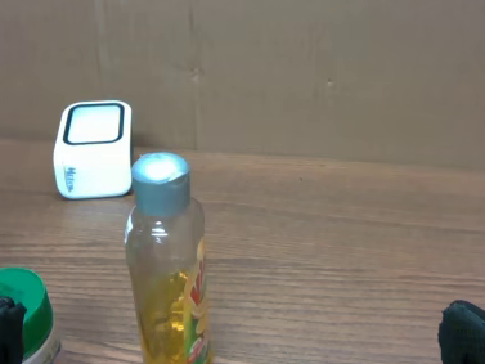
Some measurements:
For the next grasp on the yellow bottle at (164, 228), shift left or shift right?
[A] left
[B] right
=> A
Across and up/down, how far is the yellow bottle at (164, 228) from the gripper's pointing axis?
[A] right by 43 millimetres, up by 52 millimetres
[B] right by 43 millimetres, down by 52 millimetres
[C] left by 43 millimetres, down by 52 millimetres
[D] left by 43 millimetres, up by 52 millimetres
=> C
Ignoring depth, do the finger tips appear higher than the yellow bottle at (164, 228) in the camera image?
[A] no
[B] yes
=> A
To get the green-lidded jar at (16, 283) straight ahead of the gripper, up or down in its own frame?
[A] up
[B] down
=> B
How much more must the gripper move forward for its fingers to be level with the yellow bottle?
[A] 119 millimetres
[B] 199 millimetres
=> A
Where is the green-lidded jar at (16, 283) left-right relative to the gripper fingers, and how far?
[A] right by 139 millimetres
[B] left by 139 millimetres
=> B
